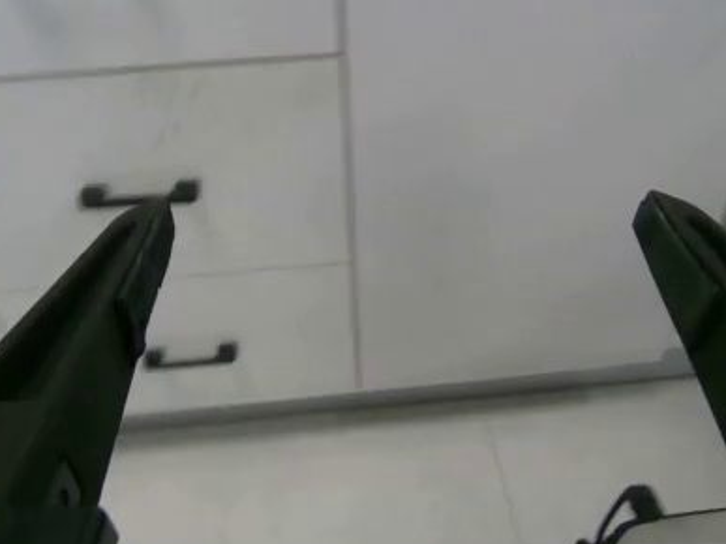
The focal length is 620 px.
Q1. What is the distance between the camera and the drawers at (x=105, y=171)?
A1. 525 millimeters

Q2. farther from camera: pixel (x=599, y=310) or pixel (x=190, y=113)?
A2. pixel (x=599, y=310)

Q3. How far does the camera sit from pixel (x=156, y=533)?
A3. 730 millimeters

Q4. Is pixel (x=541, y=301) out past 1000 millimeters from the camera? Return a boolean.
A4. false

Q5. Next, the distance between the drawers at (x=105, y=171) and pixel (x=190, y=113).
A5. 95 millimeters

Q6. Which is nearer in depth, pixel (x=499, y=124) or pixel (x=124, y=8)?
A6. pixel (x=124, y=8)

Q7. What is the Euclidean distance between pixel (x=393, y=244) and pixel (x=599, y=310)?
A7. 270 millimeters

